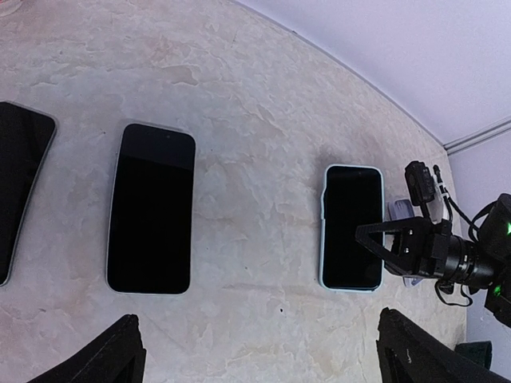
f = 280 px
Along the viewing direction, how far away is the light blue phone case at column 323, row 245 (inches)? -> 12.4 inches
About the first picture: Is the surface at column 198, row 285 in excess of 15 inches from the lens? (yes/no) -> no
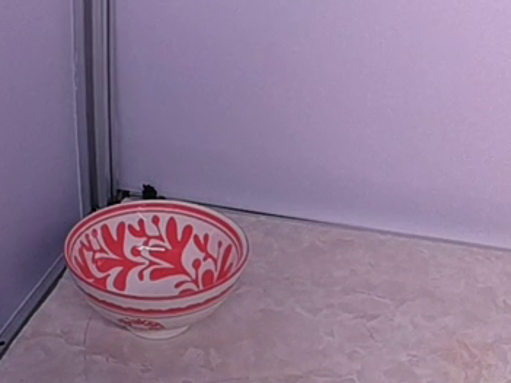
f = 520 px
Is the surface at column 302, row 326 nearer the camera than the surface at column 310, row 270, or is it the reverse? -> the surface at column 302, row 326
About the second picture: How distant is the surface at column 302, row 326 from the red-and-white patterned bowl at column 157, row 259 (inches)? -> 4.4 inches
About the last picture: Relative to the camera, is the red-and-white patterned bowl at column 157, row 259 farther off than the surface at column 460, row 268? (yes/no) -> no
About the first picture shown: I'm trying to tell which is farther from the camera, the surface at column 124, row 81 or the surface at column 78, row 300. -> the surface at column 124, row 81
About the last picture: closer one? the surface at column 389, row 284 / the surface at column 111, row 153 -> the surface at column 389, row 284
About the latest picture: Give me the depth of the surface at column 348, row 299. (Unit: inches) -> 14.7 inches
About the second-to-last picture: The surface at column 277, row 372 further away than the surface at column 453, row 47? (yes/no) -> no
